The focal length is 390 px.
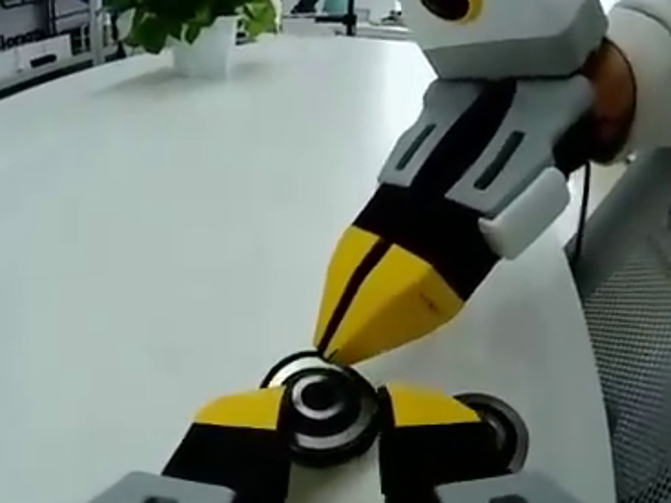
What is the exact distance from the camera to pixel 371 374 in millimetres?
171

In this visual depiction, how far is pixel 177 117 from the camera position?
1.587ft

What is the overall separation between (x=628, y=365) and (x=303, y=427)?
7.75 inches

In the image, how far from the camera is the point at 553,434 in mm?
138

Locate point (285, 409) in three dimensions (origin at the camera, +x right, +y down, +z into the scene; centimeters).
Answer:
(-1.5, 4.6, 10.5)

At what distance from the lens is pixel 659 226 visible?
192 mm

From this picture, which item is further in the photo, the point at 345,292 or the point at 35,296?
the point at 35,296

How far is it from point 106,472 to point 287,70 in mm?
832

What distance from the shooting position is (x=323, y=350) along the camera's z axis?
5.50 inches

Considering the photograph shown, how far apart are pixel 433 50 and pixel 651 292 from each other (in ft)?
0.657

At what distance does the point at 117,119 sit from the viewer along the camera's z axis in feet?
1.593

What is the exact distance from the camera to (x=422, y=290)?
0.117 metres

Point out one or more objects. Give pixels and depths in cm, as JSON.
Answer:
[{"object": "small silvery held wheel", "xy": [323, 400], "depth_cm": 13.7}]

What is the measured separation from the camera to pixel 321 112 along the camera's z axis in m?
0.509

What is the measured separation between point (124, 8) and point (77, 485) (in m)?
0.773

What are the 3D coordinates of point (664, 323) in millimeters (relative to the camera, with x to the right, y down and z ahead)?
(194, 49, 166)

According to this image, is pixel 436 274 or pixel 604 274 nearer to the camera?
pixel 436 274

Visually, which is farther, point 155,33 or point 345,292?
point 155,33
